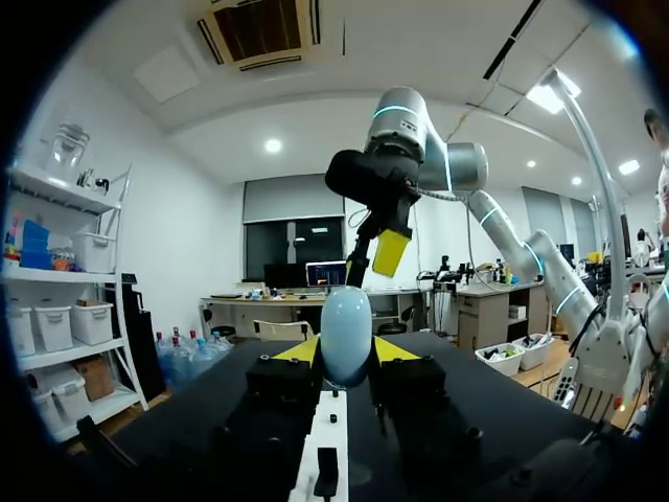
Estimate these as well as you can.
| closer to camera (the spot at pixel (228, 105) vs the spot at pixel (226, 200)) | The spot at pixel (228, 105). |
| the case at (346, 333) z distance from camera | 0.3 feet. |
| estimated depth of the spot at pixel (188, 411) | 0.8 feet. |
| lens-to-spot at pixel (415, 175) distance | 0.9 feet. |
